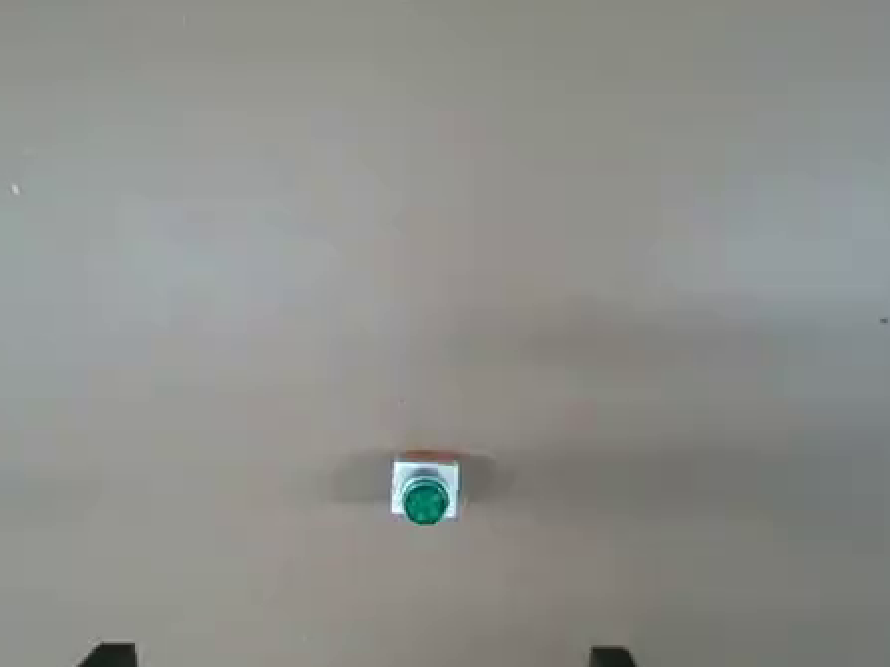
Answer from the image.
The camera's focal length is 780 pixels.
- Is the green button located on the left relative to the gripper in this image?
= no
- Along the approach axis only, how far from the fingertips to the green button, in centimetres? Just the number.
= 26.7
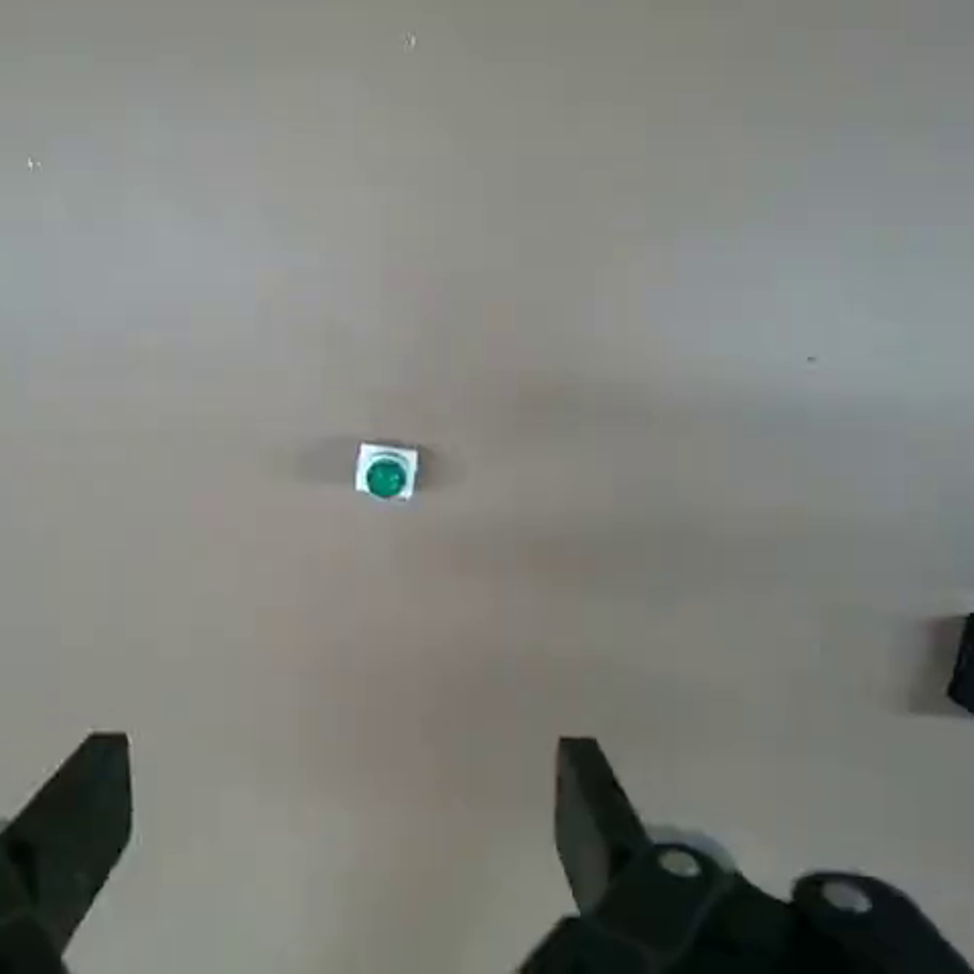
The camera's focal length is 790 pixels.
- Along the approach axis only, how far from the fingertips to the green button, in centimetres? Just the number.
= 33.6
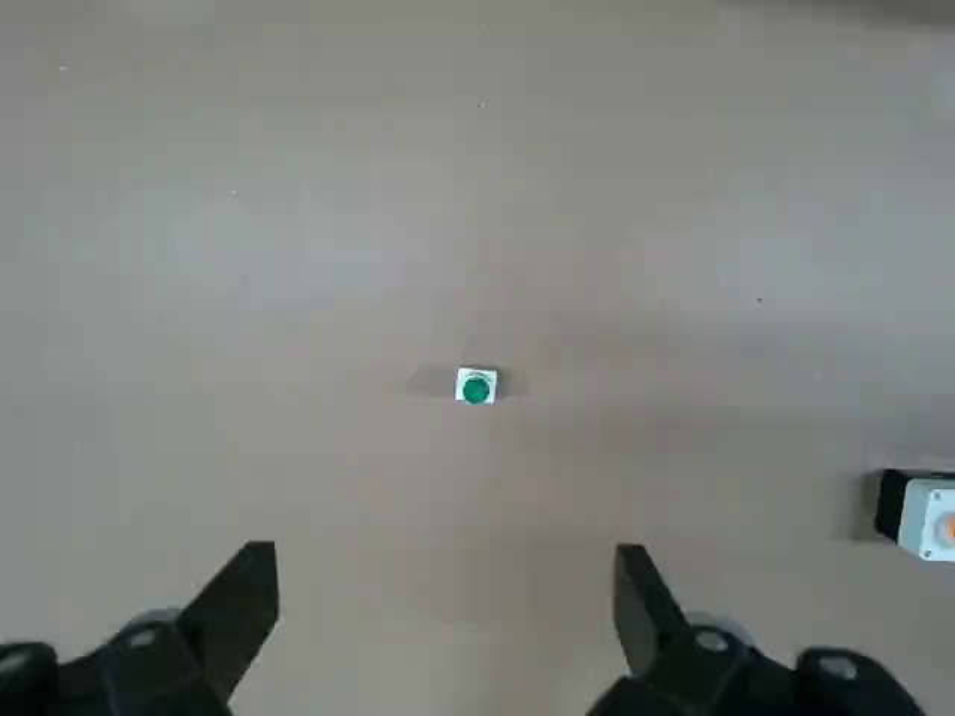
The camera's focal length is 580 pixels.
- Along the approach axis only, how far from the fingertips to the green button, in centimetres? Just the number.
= 38.2
